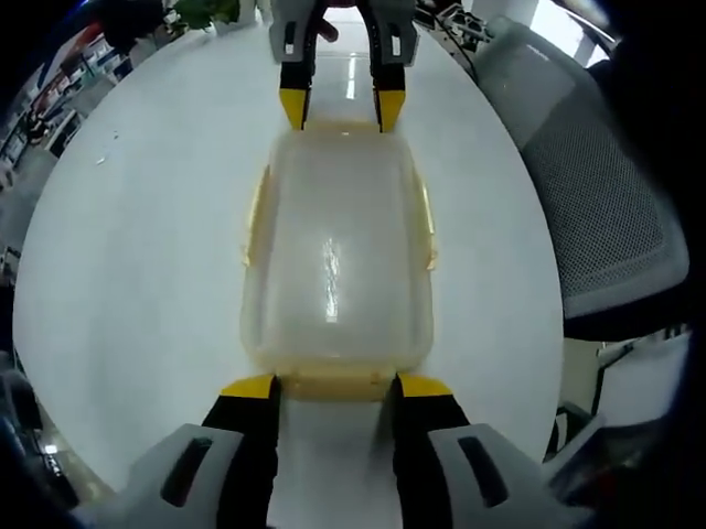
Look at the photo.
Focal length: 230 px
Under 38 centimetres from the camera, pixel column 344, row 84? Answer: Yep
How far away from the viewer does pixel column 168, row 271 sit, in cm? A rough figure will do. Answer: 14 centimetres
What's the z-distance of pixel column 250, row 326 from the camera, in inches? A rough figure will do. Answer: 5 inches
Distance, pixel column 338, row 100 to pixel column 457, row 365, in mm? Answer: 251 millimetres
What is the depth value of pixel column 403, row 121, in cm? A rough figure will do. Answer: 19 centimetres
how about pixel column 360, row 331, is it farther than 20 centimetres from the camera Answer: Nope
